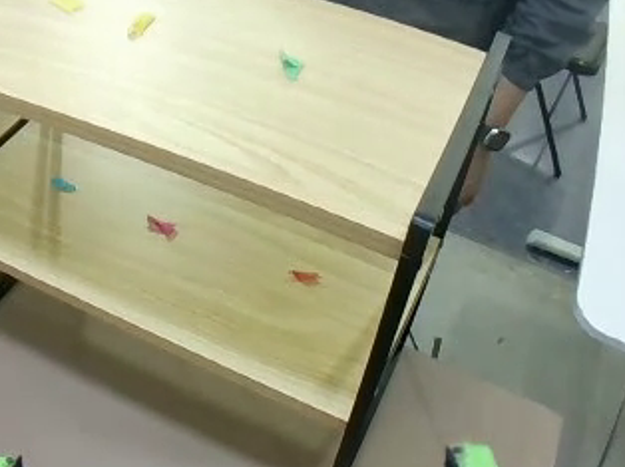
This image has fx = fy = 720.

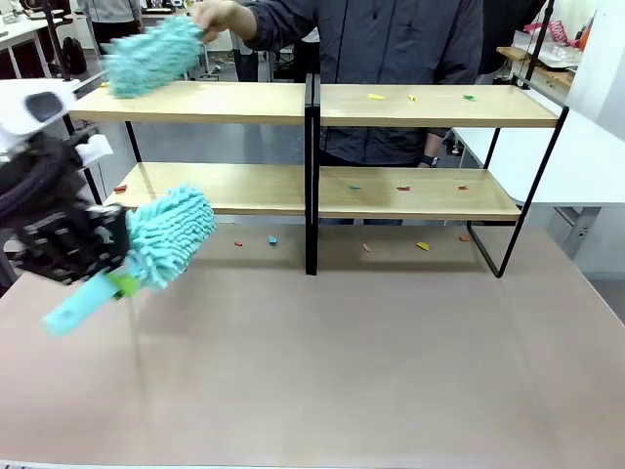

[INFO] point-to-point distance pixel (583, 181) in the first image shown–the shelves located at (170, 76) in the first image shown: 206.3 cm
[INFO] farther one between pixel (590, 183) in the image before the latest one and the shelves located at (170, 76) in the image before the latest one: Pixel (590, 183) in the image before the latest one
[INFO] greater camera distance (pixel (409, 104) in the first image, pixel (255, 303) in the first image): Pixel (255, 303) in the first image
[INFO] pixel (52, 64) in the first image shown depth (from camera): 42.2 cm
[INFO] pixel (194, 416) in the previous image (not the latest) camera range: 64.3 cm
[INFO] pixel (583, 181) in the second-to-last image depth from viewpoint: 224.0 cm
